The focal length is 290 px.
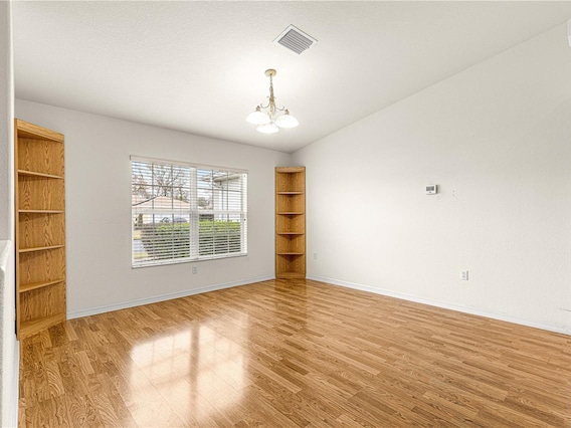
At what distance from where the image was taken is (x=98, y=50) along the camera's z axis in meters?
2.60

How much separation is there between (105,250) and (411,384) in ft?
12.4

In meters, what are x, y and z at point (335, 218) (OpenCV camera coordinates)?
(0.92, 0.08, 5.24)

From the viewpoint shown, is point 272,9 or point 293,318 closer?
point 272,9

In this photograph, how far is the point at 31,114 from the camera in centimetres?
332

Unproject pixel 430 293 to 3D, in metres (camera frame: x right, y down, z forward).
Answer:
(2.03, 1.11, 3.95)

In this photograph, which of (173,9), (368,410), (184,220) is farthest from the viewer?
(184,220)

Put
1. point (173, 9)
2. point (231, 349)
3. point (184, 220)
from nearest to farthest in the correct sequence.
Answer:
point (173, 9)
point (231, 349)
point (184, 220)

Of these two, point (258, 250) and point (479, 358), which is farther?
point (258, 250)

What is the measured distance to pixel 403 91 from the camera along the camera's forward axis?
4.03 meters

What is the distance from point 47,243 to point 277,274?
11.9ft

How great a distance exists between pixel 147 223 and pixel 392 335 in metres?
3.55

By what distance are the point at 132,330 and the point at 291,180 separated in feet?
12.9

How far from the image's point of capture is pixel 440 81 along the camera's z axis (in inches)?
152

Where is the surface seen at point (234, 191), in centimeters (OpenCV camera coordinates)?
(-92, -41, 522)

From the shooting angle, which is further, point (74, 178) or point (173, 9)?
point (74, 178)

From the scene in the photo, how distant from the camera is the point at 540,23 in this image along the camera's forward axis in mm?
2946

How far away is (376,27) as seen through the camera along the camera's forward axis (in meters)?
2.74

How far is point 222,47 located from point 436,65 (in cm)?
259

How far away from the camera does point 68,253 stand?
3.50m

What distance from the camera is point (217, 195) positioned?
498 centimetres

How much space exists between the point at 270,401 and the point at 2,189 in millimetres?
1879

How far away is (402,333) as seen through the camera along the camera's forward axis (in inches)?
119
